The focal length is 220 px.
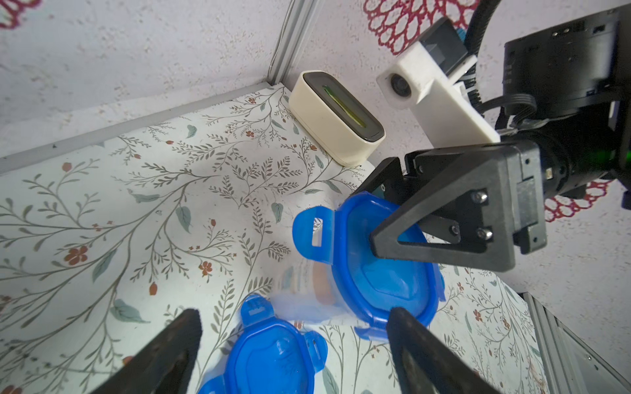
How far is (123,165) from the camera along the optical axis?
24.9 centimetres

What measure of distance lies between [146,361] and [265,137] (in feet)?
1.115

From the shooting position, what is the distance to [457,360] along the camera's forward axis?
2.59 inches

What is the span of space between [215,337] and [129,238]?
120 mm

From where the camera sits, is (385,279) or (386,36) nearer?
(385,279)

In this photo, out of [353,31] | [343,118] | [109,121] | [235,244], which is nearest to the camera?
[235,244]

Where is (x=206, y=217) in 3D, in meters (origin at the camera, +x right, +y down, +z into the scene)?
(-0.109, 0.025, 0.257)

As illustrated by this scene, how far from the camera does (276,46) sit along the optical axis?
1.609 feet

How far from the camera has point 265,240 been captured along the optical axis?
0.273 m

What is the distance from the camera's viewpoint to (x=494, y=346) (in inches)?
14.17

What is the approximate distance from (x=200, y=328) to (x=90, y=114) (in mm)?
311

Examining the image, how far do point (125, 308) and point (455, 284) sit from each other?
488mm

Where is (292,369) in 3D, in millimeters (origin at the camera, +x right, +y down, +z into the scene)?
(-7, 156, 210)

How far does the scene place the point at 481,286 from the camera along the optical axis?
441mm

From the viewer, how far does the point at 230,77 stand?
1.401 feet

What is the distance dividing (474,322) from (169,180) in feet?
1.667

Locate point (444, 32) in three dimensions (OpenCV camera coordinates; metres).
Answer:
(0.085, -0.089, 0.130)

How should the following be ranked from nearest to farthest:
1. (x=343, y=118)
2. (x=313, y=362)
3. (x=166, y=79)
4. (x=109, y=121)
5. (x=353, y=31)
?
(x=313, y=362)
(x=109, y=121)
(x=166, y=79)
(x=343, y=118)
(x=353, y=31)

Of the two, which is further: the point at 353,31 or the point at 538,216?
the point at 353,31

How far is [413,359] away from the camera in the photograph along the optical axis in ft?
0.260

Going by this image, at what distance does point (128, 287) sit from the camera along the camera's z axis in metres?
0.193

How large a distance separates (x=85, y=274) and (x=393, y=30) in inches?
21.50

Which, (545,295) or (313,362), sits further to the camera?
(545,295)
